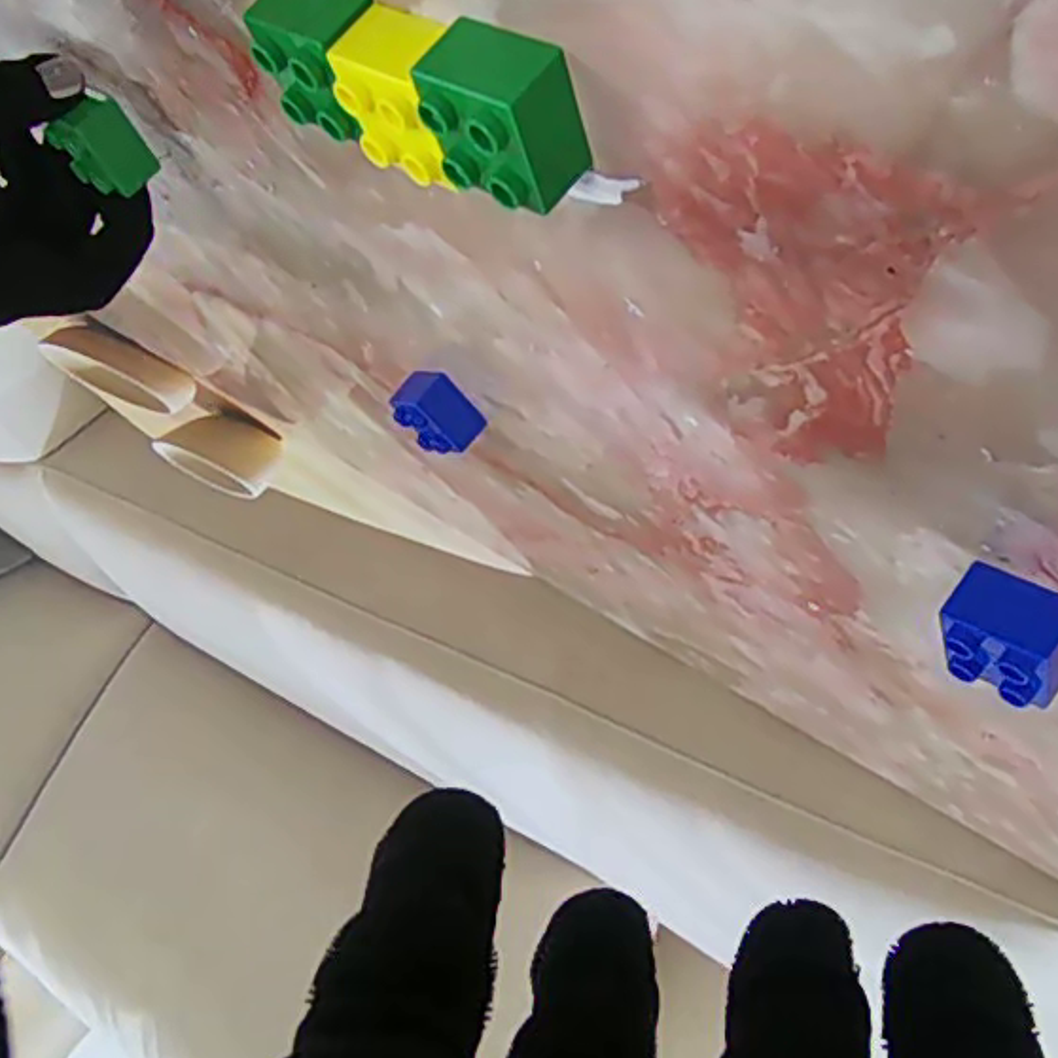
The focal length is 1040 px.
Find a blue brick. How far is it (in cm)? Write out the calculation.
Location: (1009, 631)
Opposite edges: (987, 684), (1033, 582)
Size in pixels = √((1033 - 987)² + (684 - 582)²) = 112 px
Physical size ≈ 3.0 cm
Distance from the camera = focal length × physical size / size in pixels = 1040 × 3.0 / 112 = 27.9 cm
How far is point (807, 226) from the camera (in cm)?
21.7
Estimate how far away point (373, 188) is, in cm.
32.4
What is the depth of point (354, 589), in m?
0.648
